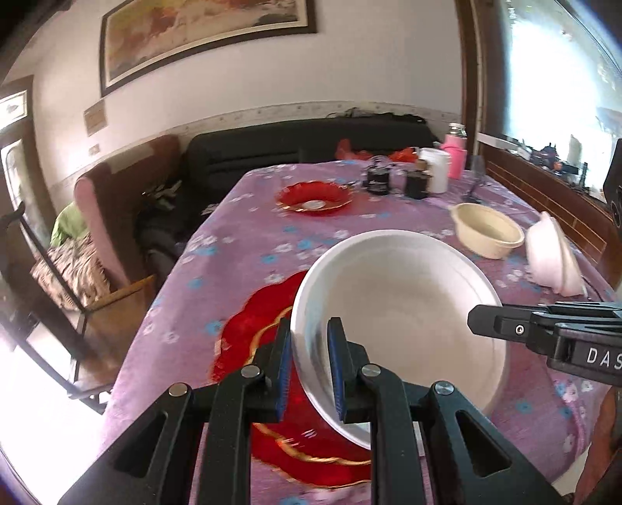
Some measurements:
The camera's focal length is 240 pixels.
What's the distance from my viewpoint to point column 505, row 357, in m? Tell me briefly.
Looks like 0.10 meters.

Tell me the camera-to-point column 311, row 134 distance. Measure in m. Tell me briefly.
1.43 meters.

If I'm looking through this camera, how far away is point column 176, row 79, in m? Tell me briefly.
Around 1.22 meters.

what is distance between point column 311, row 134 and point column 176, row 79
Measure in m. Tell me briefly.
Somewhere around 1.21 meters.

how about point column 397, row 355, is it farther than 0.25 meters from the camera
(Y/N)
N

